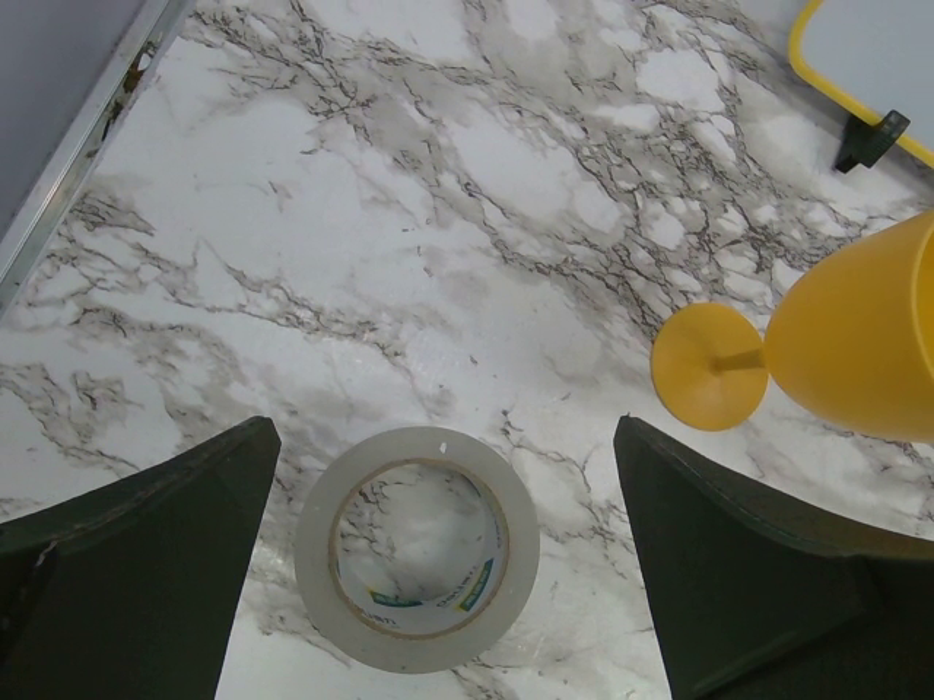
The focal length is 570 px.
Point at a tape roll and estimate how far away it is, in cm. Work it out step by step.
Pixel: (387, 633)
Edge pixels: (295, 550), (539, 550)
Apparent size = 539 - 295 = 244 px
True size ≈ 10.8 cm
Depth = focal length × true size / apparent size = 570 × 10.8 / 244 = 25.2 cm
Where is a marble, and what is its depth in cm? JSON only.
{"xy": [368, 218], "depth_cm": 31.2}
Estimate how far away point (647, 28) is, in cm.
35.2
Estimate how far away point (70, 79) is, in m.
0.302
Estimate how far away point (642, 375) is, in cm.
32.7
